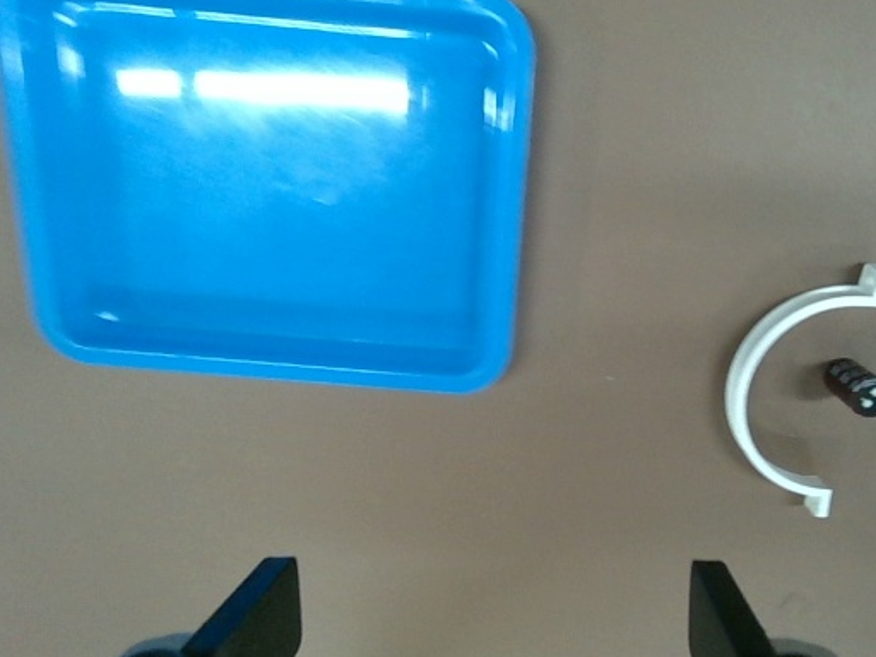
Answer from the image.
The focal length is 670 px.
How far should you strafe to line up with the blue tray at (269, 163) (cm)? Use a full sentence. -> The arm's lateral step to align the jaws with the blue tray at (269, 163) is 17.3 cm to the left.
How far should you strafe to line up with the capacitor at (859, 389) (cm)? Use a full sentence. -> The arm's lateral step to align the jaws with the capacitor at (859, 389) is 23.5 cm to the right.
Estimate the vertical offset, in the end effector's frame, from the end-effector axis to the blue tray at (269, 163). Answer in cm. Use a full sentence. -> The gripper's vertical error to the blue tray at (269, 163), expressed in its own frame, is 16.2 cm up.
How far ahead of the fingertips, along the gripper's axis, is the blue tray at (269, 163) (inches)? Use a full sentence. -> The approach depth from the fingertips to the blue tray at (269, 163) is about 12.0 in.
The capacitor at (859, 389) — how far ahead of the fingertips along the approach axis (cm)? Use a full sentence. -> The capacitor at (859, 389) lies ahead of the gripper tips, along the gripper axis, by 29.6 cm.
